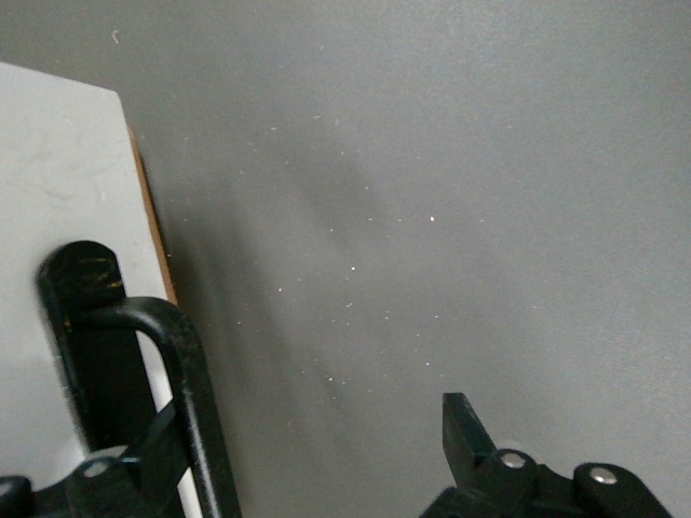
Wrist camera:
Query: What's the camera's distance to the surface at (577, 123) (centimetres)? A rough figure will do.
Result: 23 centimeters.
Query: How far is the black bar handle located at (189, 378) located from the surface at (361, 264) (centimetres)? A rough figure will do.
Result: 15 centimeters.
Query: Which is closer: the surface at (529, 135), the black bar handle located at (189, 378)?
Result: The black bar handle located at (189, 378).
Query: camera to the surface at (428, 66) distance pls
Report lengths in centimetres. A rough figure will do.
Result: 24 centimeters.
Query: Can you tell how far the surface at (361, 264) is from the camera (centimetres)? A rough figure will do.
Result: 27 centimeters.
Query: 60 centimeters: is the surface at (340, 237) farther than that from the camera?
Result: No.
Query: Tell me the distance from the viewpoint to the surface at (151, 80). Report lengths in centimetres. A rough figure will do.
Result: 28 centimeters.
